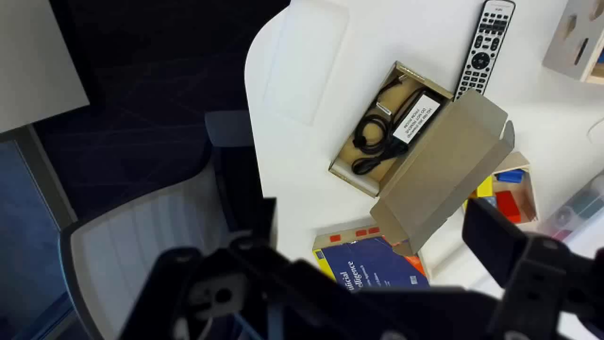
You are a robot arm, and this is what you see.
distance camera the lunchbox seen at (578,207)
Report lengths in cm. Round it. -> 69 cm
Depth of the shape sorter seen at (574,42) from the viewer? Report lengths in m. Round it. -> 0.53 m
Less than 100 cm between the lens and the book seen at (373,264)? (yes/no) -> Yes
